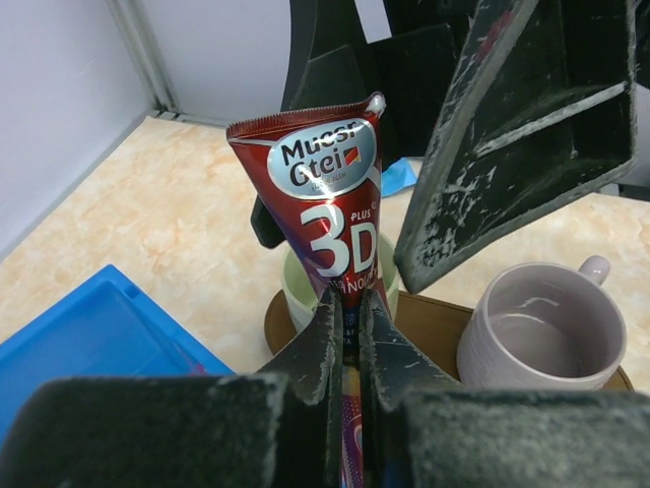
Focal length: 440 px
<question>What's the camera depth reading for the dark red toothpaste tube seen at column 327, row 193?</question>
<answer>I'd estimate 135 millimetres.</answer>
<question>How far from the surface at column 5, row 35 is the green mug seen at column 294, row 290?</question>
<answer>The distance is about 451 millimetres.</answer>
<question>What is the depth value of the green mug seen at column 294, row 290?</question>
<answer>I'd say 332 millimetres.</answer>
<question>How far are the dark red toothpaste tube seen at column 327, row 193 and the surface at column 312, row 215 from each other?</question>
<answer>It comes to 8 millimetres.</answer>
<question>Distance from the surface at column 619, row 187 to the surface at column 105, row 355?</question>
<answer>598 millimetres</answer>
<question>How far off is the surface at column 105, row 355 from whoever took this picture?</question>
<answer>It's roughly 361 millimetres from the lens.</answer>
